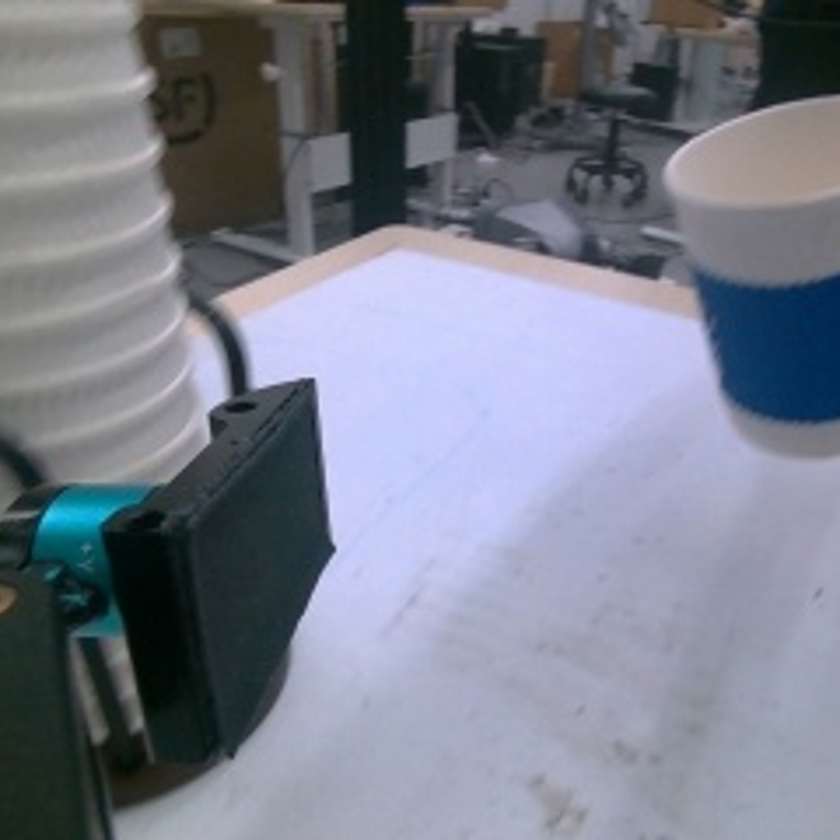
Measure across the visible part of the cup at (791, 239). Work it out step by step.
Physical span ≈ 10.8 cm
Edge pixels: (751, 439), (820, 100)
Apparent span = √((820 − 751)² + (439 − 100)²) = 346 px
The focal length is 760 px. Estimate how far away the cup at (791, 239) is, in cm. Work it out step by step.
Distance from the camera = focal length × physical span / apparent span = 760 × 10.8 / 346 = 23.7 cm
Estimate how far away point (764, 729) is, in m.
0.263
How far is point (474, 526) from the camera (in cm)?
34.4
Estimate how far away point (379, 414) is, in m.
0.420
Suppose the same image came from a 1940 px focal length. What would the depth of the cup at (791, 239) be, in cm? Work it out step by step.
Distance from the camera = focal length × physical span / apparent span = 1940 × 10.8 / 346 = 60.6 cm
